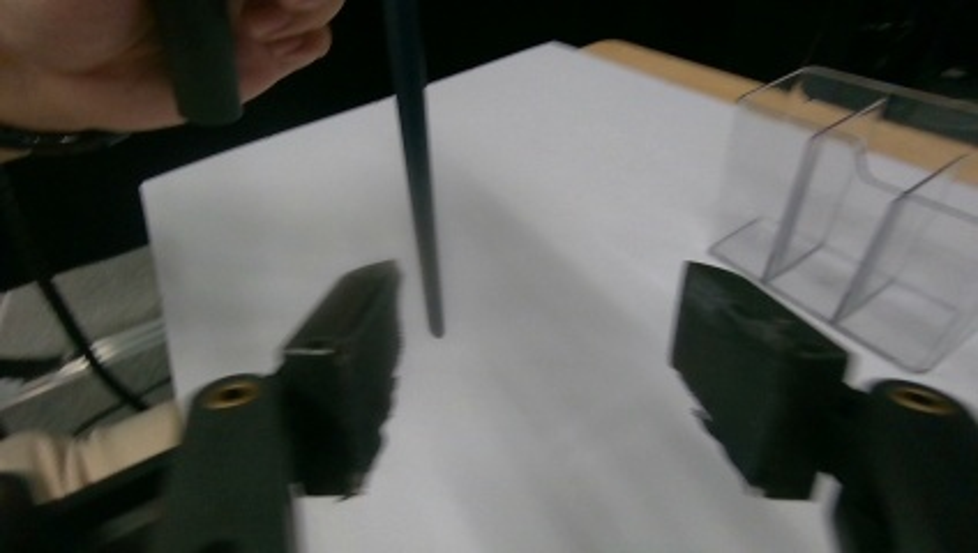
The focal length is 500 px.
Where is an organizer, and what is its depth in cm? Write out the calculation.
Position in the image: (847, 226)
Edge pixels: (835, 326), (883, 84)
Apparent span = sqrt((883 - 835)^2 + (326 - 84)^2) = 247 px
Real span: about 12.4 cm
Depth = focal length * real span / apparent span = 500 * 12.4 / 247 = 25.1 cm
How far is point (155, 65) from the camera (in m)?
0.20
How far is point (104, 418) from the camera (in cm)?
113.7
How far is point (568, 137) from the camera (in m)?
0.46
